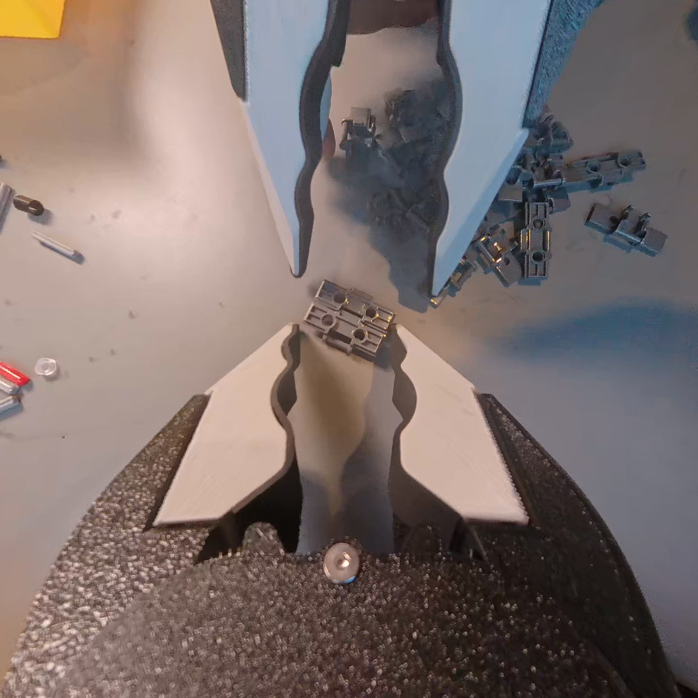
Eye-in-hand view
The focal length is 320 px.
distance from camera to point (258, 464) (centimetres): 7.2
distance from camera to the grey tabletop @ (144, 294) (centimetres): 15.9
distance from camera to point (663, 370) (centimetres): 15.2
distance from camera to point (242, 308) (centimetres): 15.8
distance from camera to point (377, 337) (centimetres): 15.2
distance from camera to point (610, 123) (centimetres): 17.7
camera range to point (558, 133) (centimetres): 16.5
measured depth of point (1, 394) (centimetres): 14.9
